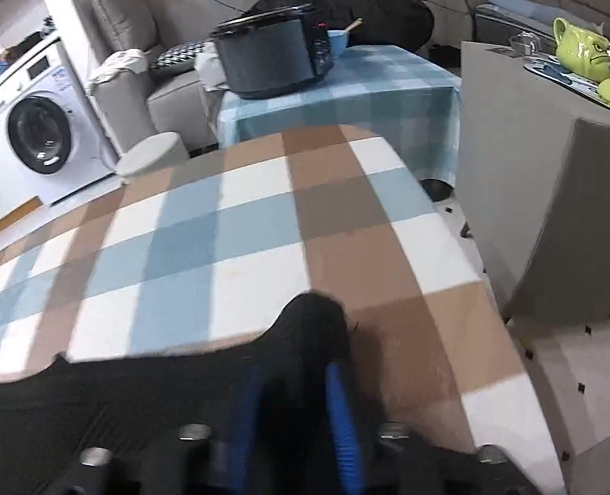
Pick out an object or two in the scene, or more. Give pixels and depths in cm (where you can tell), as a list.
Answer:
- checked table [197,252]: 26.3 cm
- dark cooker [277,59]: 67.2 cm
- grey block [571,199]

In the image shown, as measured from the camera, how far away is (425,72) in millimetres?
788

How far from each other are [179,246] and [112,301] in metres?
0.077

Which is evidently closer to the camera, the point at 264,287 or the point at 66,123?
the point at 264,287

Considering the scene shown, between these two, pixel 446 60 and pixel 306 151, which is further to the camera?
pixel 446 60

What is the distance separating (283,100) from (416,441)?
0.770 meters

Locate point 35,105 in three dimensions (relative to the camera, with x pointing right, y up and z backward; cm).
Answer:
(-149.0, 88.3, -126.5)

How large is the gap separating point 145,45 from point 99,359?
7.075ft

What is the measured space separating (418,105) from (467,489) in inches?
31.95

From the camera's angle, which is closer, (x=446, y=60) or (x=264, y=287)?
(x=264, y=287)

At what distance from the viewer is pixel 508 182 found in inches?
18.10

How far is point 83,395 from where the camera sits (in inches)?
6.45

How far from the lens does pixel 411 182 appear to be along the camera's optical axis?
0.276 meters

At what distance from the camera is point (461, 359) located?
15.9 centimetres

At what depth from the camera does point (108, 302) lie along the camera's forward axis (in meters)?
0.245

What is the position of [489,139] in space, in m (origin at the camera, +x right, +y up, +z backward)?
(0.334, 0.207, -0.511)

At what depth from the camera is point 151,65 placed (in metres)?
1.387

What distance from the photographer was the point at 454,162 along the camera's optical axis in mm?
827
